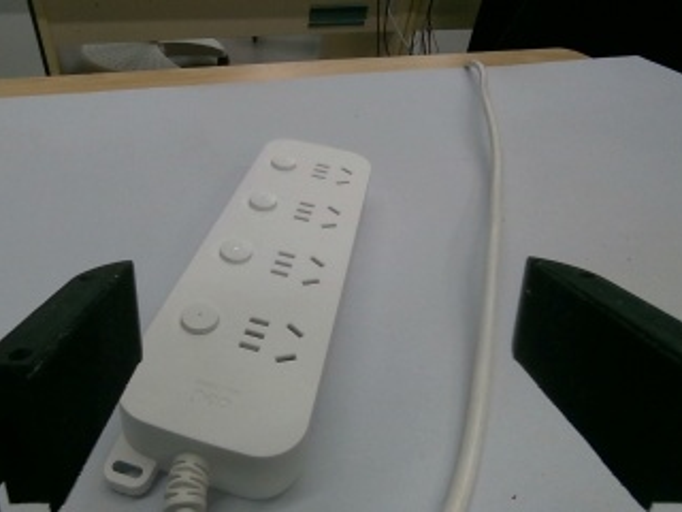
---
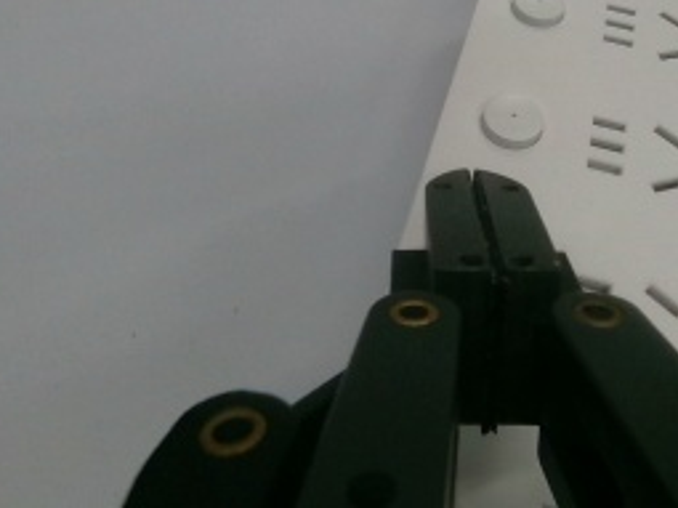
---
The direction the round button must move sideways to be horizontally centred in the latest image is left.
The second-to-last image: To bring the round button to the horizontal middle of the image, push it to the right.
